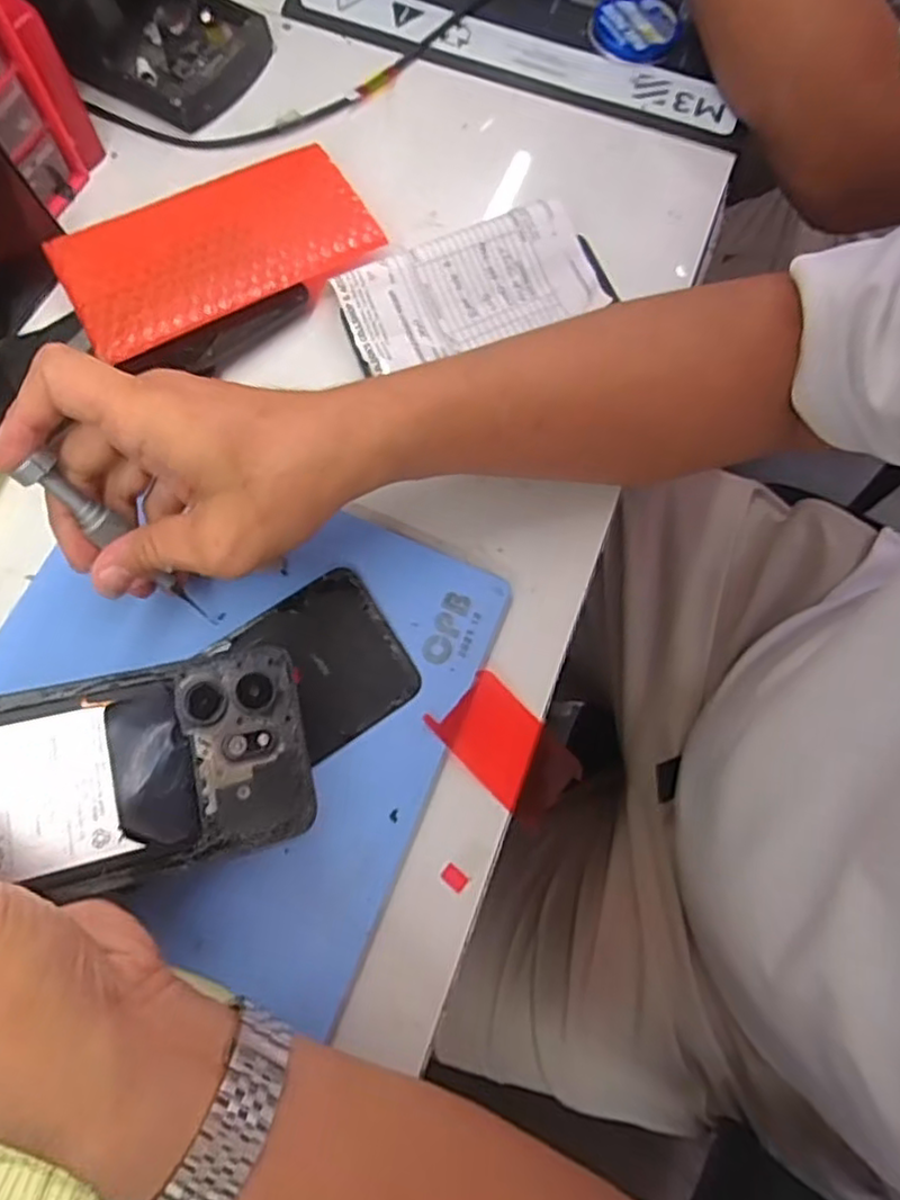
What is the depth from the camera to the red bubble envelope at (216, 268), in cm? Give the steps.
Edge pixels: (72, 308), (361, 199)
Actual size across the view ≈ 18.1 cm
Size in the image = sqrt((361 - 72)^2 + (308 - 199)^2) = 309 px
Focal length ≈ 730 px
Distance from the camera = focal length * actual size / size in the image = 730 * 18.1 / 309 = 42.8 cm
